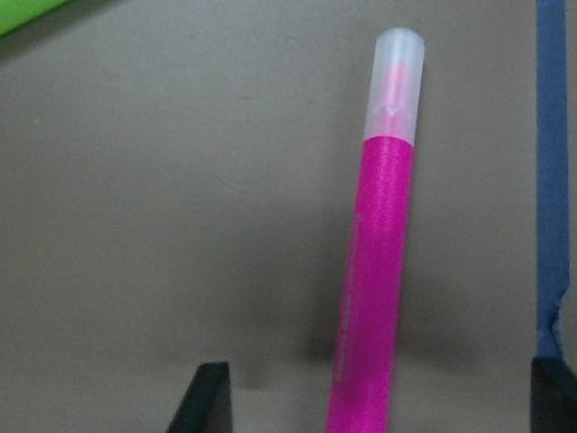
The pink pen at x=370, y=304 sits 0.8 inches from the gripper's fingertips.
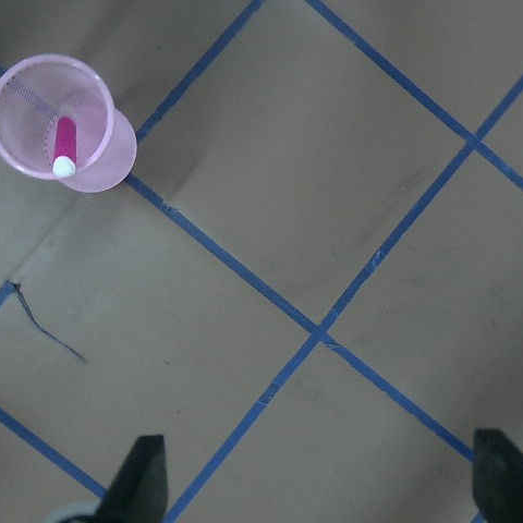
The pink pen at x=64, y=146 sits 12.1 inches from the gripper's fingertips.
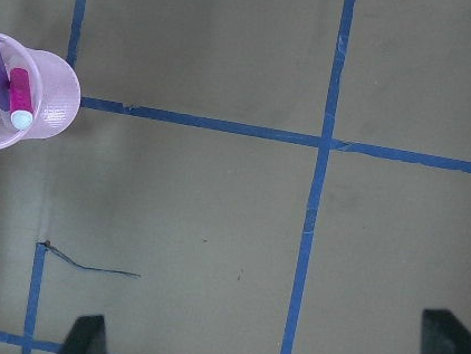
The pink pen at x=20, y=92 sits 12.0 inches from the gripper's fingertips.
